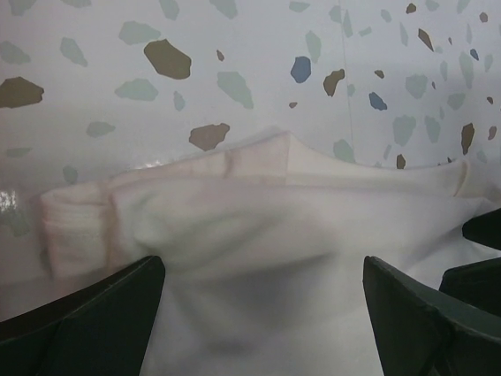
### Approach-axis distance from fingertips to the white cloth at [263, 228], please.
0.7 in

